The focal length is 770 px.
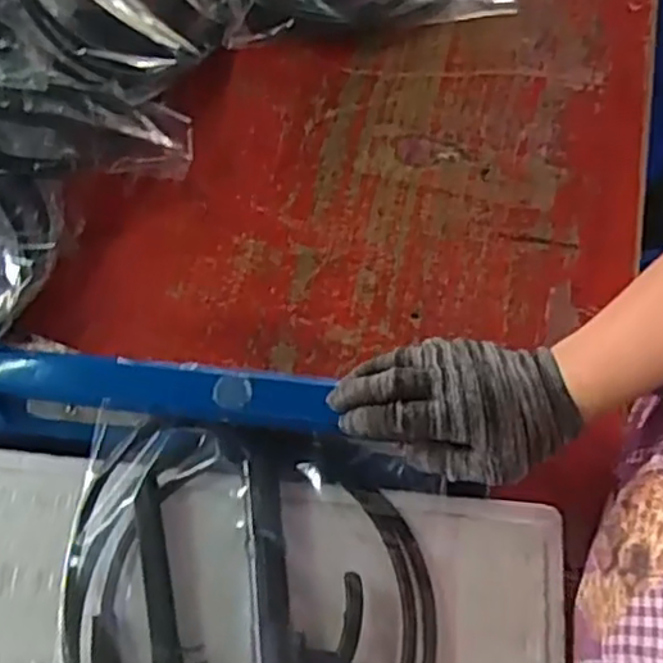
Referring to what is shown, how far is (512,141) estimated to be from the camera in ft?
2.353

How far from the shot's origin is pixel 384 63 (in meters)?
0.746

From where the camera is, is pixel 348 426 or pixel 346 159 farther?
pixel 346 159

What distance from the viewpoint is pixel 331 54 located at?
74.2 cm

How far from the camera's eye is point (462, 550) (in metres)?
0.525

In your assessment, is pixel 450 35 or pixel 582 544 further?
pixel 450 35

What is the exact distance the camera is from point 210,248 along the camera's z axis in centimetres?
69.1

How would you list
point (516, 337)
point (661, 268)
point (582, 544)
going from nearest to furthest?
point (661, 268), point (582, 544), point (516, 337)

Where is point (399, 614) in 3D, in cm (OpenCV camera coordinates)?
(4.2, 17.8, 49.7)

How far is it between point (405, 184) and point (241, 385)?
0.941 feet

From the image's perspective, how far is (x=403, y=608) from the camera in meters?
0.499

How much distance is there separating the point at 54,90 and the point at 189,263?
0.191 metres

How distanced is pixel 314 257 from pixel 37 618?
357 mm

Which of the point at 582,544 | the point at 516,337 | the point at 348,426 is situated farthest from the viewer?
the point at 516,337

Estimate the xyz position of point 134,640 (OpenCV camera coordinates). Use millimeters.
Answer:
(-131, 204, 511)

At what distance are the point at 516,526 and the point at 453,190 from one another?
0.308 metres

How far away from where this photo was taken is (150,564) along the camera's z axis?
514 mm

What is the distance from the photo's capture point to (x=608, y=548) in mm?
459

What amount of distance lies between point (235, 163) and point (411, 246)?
18.8 centimetres

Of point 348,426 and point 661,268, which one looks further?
point 348,426

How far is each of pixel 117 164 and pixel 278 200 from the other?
0.148 meters

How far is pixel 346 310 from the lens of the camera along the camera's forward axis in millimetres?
662

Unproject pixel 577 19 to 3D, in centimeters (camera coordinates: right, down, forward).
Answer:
(24.8, -31.5, 78.3)
